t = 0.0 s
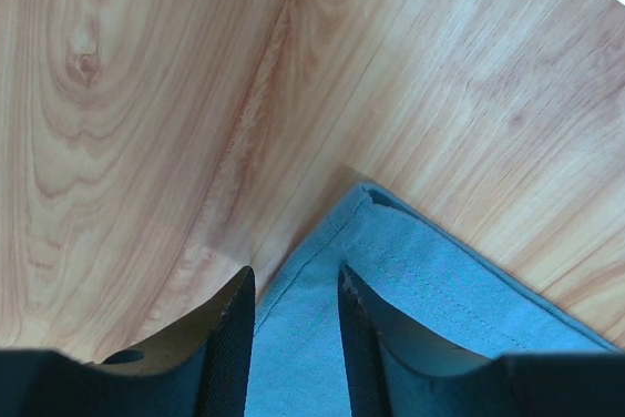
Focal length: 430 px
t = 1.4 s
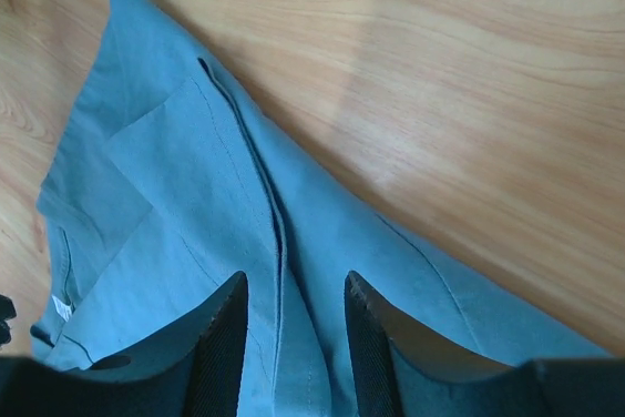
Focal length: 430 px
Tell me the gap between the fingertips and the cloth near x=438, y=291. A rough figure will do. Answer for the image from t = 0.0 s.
0.05 m
